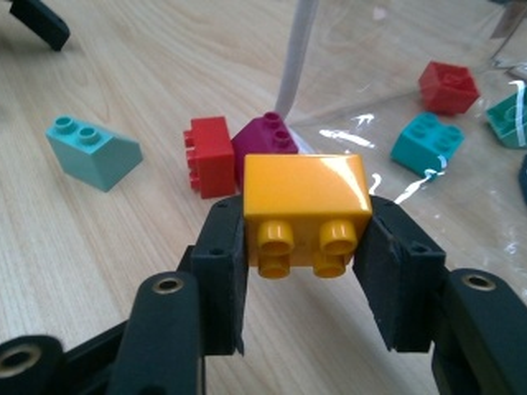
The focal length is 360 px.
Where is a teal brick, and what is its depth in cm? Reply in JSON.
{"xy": [97, 153], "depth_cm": 17.9}
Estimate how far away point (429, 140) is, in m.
0.214
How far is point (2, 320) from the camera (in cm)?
14.8
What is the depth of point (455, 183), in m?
0.222
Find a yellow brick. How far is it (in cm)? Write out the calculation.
Position in the image: (308, 211)
Edges: (244, 216), (369, 216)
Apparent span = 369 - 244 = 125 px
Actual span ≈ 3.1 cm
Distance = focal length × actual span / apparent span = 360 × 3.1 / 125 = 8.9 cm
